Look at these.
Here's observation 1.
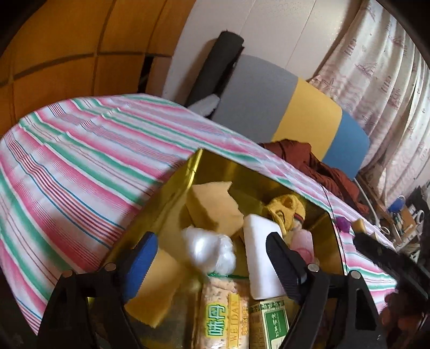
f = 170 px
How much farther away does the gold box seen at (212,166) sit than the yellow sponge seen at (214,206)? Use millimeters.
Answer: 91 millimetres.
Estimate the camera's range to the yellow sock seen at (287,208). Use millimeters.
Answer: 235 millimetres.
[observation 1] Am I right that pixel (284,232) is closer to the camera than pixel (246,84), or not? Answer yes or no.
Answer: Yes.
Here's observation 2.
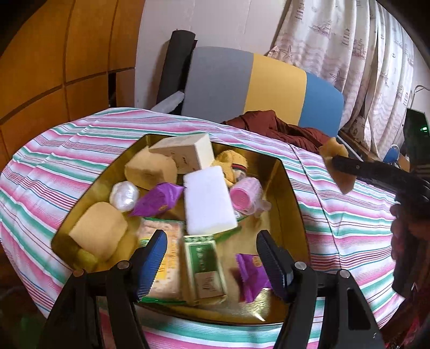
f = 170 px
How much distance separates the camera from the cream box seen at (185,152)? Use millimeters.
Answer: 238 millimetres.
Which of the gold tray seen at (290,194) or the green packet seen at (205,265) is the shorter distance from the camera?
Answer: The green packet.
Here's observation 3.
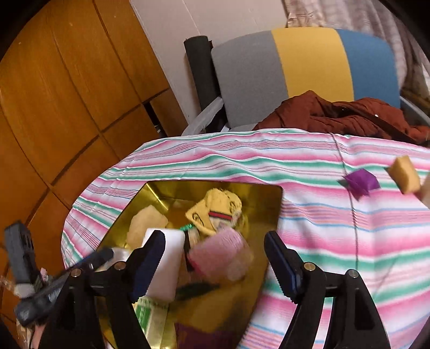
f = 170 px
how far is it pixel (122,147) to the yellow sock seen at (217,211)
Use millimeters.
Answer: 864 millimetres.
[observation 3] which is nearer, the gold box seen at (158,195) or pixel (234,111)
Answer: The gold box seen at (158,195).
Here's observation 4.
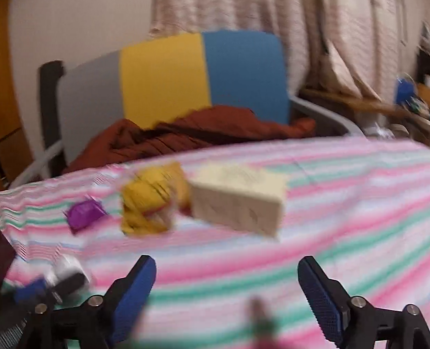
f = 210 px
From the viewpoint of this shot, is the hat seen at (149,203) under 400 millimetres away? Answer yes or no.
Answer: Yes.
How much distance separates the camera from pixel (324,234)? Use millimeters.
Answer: 197 millimetres.
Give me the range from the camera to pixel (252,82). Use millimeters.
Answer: 884 millimetres.
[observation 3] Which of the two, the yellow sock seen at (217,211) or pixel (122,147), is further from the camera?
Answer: Pixel (122,147).
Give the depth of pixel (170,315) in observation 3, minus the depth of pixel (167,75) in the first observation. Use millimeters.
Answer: -911 millimetres.
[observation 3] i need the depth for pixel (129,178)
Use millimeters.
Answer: 495 millimetres.
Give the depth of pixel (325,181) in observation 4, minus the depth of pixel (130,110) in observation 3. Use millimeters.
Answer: -567 millimetres.
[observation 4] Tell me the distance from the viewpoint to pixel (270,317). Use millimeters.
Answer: 127 millimetres.
